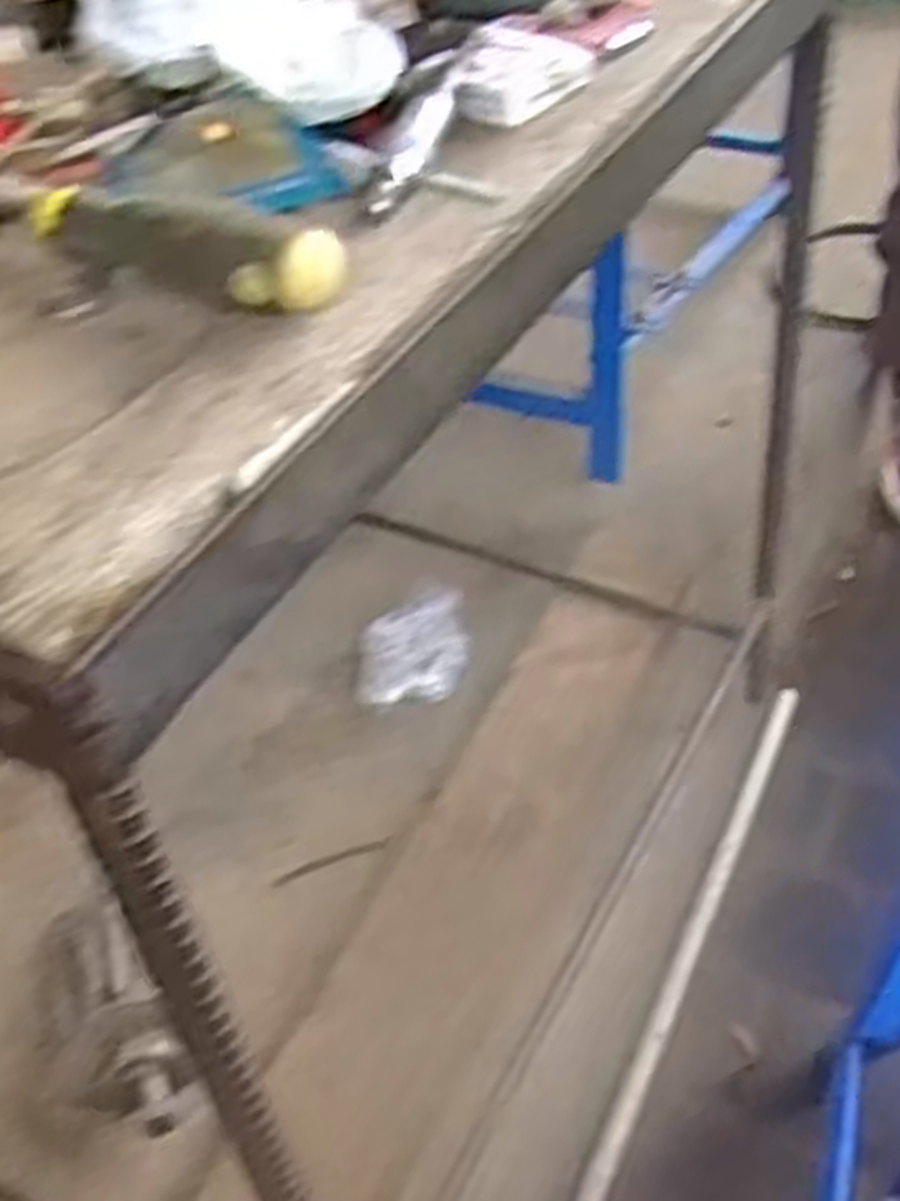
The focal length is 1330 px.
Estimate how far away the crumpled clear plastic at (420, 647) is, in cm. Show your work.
Edge pixels: (427, 586), (426, 702)
Actual span ≈ 10.0 cm
Span in the image = √((427 - 426)² + (702 - 586)²) = 116 px
Depth = focal length × actual span / span in the image = 1330 × 10.0 / 116 = 114.7 cm
